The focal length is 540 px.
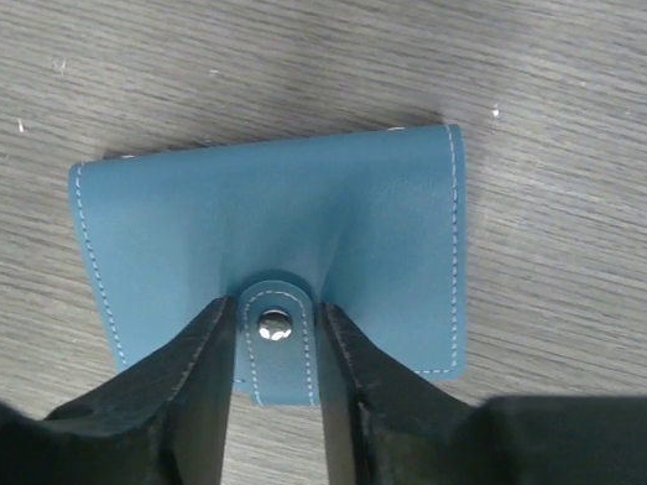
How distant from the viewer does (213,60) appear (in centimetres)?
14.6

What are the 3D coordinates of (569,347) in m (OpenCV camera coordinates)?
(0.076, 0.033, 0.171)

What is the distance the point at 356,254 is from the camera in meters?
0.14

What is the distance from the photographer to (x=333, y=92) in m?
0.15

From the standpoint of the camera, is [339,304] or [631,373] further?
[631,373]

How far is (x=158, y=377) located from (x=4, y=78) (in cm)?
11.3

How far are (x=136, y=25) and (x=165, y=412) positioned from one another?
11.3 centimetres

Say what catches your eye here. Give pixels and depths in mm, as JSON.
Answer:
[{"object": "card holder", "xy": [276, 209], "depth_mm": 139}]

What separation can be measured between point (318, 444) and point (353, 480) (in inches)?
4.82

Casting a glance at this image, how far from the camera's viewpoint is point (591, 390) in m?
0.18

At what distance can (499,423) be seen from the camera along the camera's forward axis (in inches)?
1.36

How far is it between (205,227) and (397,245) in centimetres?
5.1

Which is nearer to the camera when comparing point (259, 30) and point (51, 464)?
point (51, 464)

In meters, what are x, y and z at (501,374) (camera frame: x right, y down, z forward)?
(0.057, 0.042, 0.175)

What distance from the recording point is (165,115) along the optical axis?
0.15 meters

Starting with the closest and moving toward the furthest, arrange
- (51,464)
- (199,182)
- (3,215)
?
1. (51,464)
2. (199,182)
3. (3,215)

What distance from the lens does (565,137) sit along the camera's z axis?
0.15 meters

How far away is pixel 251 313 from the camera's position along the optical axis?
147mm
